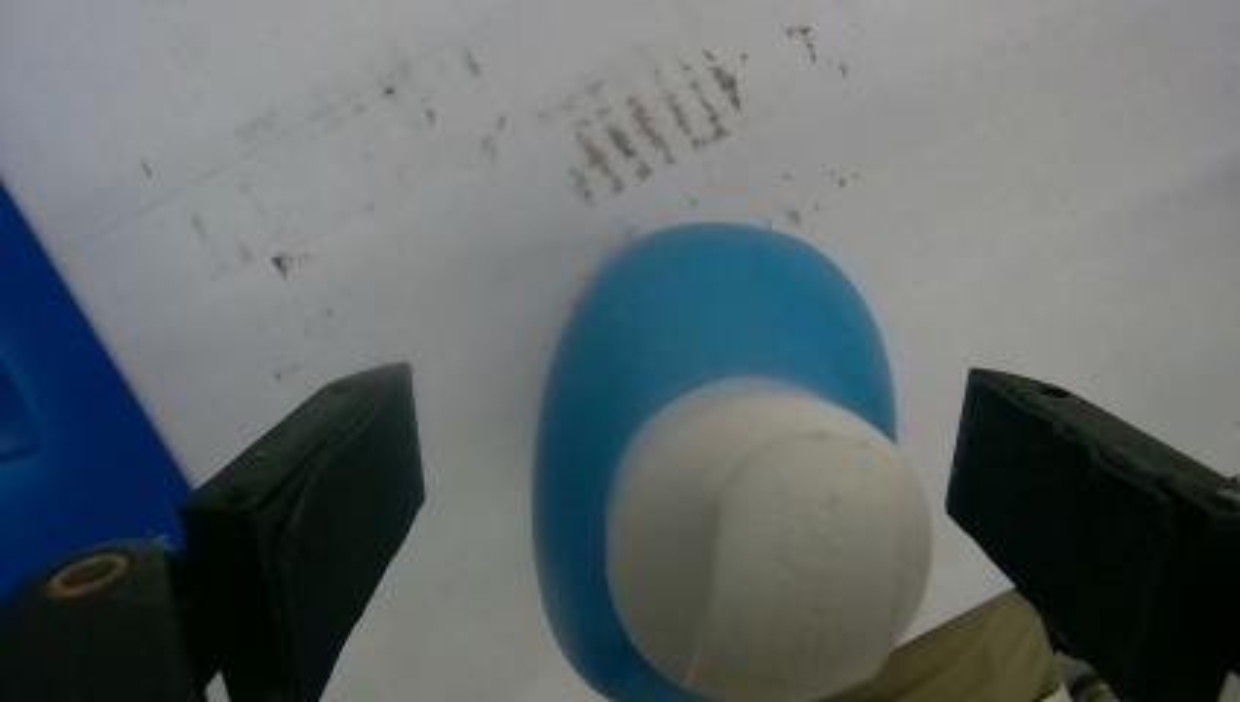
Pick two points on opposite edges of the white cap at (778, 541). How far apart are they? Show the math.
Physical size ≈ 3.0 cm
Endpoints: (609, 541), (928, 541)
Size in the image = 928 − 609 = 319 px
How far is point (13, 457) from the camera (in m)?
0.187
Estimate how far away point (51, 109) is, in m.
0.228
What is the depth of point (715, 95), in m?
0.237
